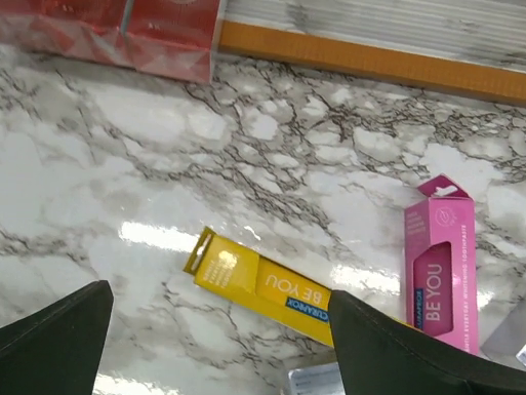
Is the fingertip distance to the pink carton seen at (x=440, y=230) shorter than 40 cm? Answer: yes
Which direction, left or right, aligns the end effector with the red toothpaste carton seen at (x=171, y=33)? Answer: left
